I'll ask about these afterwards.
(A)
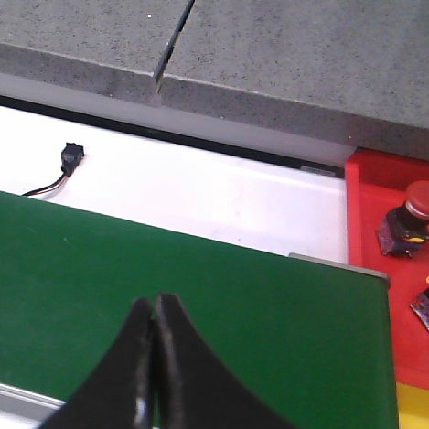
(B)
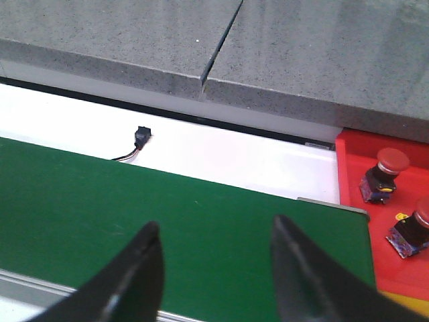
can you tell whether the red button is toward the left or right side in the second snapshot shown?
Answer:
right
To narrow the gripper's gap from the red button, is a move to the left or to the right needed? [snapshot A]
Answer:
right
